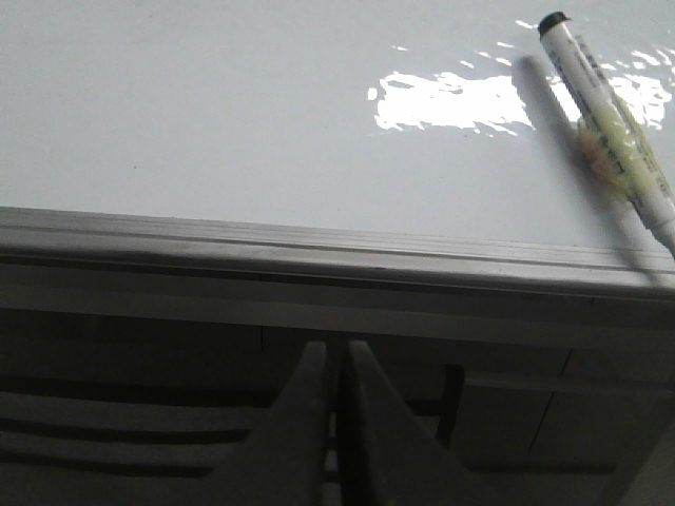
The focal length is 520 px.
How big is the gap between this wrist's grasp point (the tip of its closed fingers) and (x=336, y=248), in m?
0.12

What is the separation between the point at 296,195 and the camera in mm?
238

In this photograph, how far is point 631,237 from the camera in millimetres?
232

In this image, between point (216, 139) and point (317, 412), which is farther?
point (216, 139)

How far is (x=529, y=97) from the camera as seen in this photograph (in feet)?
0.84

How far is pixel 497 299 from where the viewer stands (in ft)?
0.74

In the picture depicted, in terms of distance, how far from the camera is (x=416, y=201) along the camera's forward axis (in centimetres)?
23.7

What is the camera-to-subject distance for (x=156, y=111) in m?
0.25

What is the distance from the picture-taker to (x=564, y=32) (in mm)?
252

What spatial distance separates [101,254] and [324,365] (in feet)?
0.54

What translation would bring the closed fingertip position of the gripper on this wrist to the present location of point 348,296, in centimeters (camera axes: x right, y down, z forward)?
(0.5, -0.4, 11.4)

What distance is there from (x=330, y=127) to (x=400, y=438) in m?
0.19

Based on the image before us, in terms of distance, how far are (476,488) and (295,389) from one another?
1.38 inches

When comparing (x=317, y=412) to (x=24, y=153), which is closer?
(x=317, y=412)

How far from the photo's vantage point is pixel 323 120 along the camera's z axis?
0.805ft

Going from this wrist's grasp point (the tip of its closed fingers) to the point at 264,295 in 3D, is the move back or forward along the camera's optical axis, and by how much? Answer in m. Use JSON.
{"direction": "forward", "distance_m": 0.118}

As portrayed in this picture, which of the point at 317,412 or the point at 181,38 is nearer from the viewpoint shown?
the point at 317,412

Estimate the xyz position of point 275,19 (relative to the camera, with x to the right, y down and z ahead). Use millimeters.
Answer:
(-31, -107, 262)

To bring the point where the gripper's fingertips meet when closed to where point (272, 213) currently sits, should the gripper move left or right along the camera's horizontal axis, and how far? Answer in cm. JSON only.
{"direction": "left", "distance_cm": 2.9}

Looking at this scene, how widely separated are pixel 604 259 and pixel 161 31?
9.10 inches

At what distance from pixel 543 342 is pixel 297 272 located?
120 millimetres

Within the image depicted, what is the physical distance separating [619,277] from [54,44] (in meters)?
0.28

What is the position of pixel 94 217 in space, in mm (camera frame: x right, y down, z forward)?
(-110, -6, 236)

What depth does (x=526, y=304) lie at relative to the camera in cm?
22.8

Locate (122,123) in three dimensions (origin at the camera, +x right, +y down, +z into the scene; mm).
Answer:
(-101, -51, 246)
